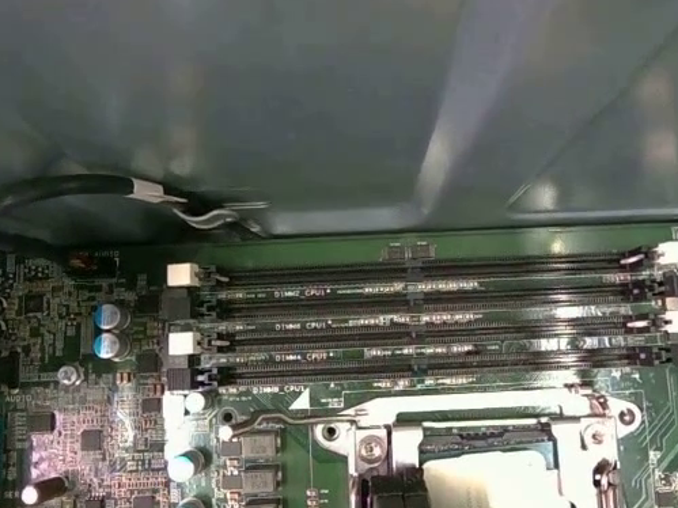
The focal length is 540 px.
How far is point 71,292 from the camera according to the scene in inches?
7.00

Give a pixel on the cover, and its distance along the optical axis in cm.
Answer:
(495, 404), 16.4 cm

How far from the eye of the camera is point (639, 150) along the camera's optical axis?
11.7 centimetres

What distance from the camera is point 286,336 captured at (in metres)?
0.171

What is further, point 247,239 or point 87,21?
point 247,239

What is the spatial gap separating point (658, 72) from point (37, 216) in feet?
0.450

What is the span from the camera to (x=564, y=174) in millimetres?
132

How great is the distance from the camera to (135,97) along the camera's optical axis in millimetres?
95

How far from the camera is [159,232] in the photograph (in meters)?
0.169

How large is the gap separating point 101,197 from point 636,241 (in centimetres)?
16.0

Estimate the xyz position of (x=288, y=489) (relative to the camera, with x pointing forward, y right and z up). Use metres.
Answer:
(0.164, -0.016, -0.073)

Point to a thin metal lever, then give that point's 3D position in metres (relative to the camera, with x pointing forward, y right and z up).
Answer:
(305, 420), at (0.166, -0.011, -0.052)

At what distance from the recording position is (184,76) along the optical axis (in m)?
0.089

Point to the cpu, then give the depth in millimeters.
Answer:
(506, 493), 154 millimeters

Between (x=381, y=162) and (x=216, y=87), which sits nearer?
(x=216, y=87)

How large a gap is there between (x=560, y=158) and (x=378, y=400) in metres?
0.089

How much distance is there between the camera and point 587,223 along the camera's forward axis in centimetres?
17.3

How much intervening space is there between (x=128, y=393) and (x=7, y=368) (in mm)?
38

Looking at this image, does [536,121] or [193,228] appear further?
[193,228]

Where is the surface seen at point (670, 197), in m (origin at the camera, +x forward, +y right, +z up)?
(0.156, 0.099, 0.017)
